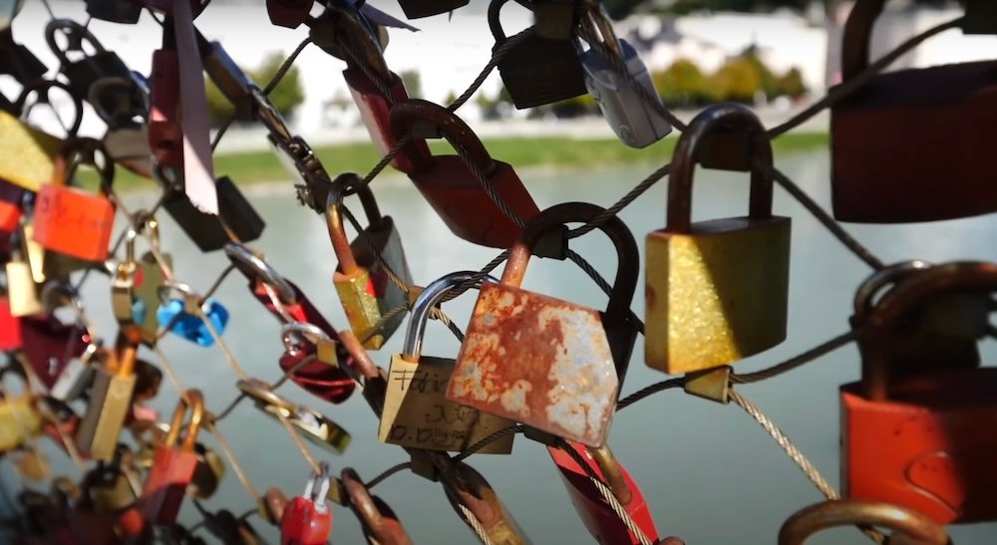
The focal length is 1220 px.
Of the padlock at column 716, row 263 and the orange padlock at column 77, row 205, the one you would call bigger is the padlock.
Checking the red padlock at column 462, row 180 against the padlock at column 716, row 263, the farther from the camera turns out to be the red padlock.
The padlock at column 716, row 263 has a width of 4 cm.
The range from the camera to the orange padlock at column 77, row 205 is 56 cm.
A gripper closing on the orange padlock at column 77, row 205 needs an opening of about 4 cm.
